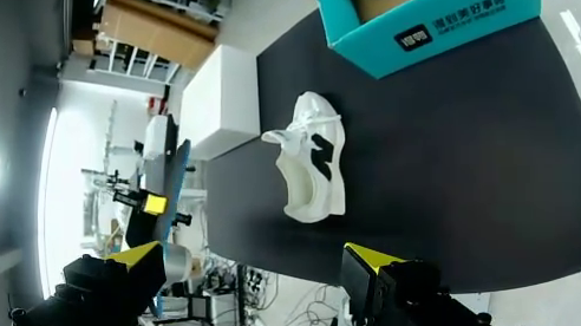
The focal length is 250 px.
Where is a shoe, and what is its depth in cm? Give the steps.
Location: (312, 143)
Endpoints: (278, 167), (341, 148)
Apparent span = √((341 − 278)² + (167 − 148)²) = 66 px
Physical span ≈ 14.0 cm
Distance from the camera = focal length × physical span ÷ apparent span = 250 × 14.0 ÷ 66 = 53.0 cm
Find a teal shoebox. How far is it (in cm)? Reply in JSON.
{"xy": [385, 34], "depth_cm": 31.0}
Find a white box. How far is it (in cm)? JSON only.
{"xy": [220, 119], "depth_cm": 69.2}
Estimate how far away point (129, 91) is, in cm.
462.5
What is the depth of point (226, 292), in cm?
194.2
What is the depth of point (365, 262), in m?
0.084
